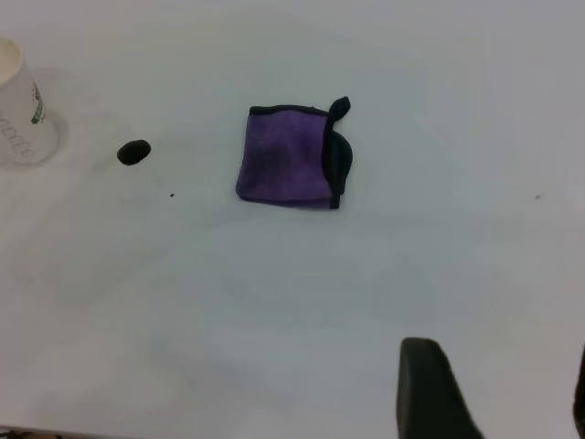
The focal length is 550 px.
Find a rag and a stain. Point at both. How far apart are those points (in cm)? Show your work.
Rag: pixel (291, 156), depth ≈ 58.4 cm
Stain: pixel (134, 153), depth ≈ 61.4 cm
Gap in the image plane ≈ 17.2 cm
Depth gap = 61.4 − 58.4 = 3.0 cm
Straight-line distance = √(gap in the image plane² + depth gap²) = √(17.2² + 3.0²) = 17.5 cm
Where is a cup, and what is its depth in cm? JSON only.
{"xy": [20, 104], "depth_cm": 55.2}
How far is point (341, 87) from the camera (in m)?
0.649
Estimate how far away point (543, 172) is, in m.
0.568
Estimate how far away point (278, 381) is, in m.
0.468
